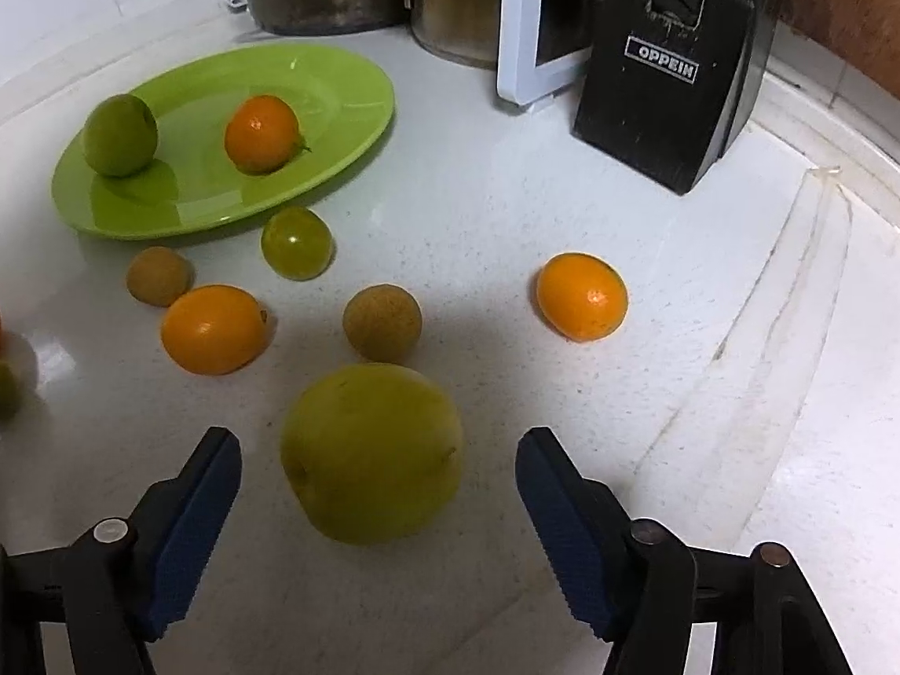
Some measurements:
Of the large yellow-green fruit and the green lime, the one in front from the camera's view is the large yellow-green fruit.
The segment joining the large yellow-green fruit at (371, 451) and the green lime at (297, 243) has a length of 4.1 inches.
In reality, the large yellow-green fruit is 1.9 inches wide.
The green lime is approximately 1.2 inches in width.
